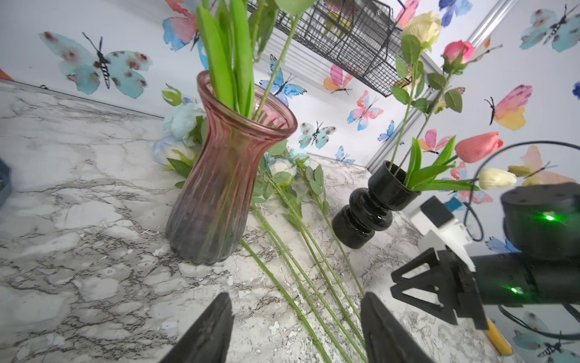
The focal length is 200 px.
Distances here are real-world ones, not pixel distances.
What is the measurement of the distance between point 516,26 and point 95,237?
110.8cm

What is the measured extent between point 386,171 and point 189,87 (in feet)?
1.528

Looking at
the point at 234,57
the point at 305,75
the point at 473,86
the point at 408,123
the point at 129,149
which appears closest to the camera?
the point at 234,57

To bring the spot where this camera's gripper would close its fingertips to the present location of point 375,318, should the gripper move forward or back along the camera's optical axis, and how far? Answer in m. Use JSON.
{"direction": "back", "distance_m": 0.017}

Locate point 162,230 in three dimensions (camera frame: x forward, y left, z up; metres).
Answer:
(0.290, 0.187, -0.061)

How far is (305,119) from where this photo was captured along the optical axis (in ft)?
2.120

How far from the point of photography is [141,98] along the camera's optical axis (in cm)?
44.8

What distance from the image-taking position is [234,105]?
20.2cm

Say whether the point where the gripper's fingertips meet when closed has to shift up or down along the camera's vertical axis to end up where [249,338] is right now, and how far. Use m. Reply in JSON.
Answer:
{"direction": "down", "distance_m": 0.127}

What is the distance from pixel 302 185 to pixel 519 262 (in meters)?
0.399

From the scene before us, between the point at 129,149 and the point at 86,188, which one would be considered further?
the point at 129,149

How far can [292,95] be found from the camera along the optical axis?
1.907ft

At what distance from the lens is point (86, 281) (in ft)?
0.707

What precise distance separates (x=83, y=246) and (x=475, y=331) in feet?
2.511

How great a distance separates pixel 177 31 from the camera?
0.399 metres

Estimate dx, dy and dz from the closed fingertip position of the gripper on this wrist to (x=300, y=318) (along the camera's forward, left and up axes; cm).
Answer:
(20.2, -1.1, -13.3)

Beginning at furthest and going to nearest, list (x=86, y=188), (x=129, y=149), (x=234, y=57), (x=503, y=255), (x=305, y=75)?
(x=305, y=75) > (x=129, y=149) > (x=86, y=188) > (x=503, y=255) > (x=234, y=57)

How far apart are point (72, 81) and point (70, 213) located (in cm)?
29.4

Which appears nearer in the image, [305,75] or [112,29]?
[112,29]

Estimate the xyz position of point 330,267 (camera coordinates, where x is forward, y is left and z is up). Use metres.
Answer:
(0.383, -0.071, -0.146)

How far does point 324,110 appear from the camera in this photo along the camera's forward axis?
0.655 m

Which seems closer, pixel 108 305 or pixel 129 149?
pixel 108 305

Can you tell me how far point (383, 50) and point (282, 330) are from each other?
2.077 ft

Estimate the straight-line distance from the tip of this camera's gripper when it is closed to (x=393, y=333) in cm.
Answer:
4.3

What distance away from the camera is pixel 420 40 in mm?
407

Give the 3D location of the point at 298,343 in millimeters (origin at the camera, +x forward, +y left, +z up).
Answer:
(276, -8, -201)

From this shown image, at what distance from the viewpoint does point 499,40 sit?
0.640m
